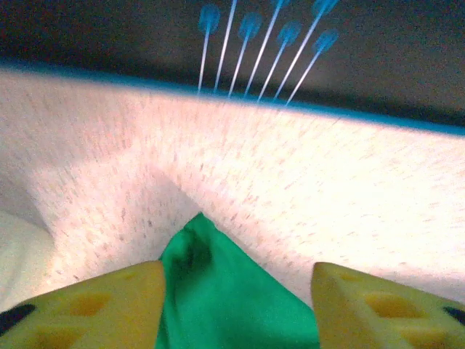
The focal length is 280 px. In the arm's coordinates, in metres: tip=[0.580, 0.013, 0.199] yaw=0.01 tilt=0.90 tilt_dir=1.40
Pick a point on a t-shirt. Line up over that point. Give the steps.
T-shirt: at (208, 270)
Spot straight below the gripper: (193, 287)
Error right in the picture ≈ 0.012 m
Error up in the picture ≈ 0.015 m
Picture right, in the arm's axes = (cos(yaw), sin(yaw)) = (cos(0.01), sin(0.01)) = (1.000, 0.010)
Picture up, in the arm's axes = (-sin(yaw), cos(yaw)) = (-0.010, 1.000)
Move = error right · picture right + error up · picture up = 0.012 · (1.000, 0.010) + 0.015 · (-0.010, 1.000) = (0.012, 0.015) m
Goal = tip + move = (0.580, 0.013) + (0.012, 0.015) = (0.592, 0.028) m
Distance to move = √(0.012² + 0.015²) = 0.019 m
Already lined up (within 0.02 m)? 0.019 < 0.02, so yes
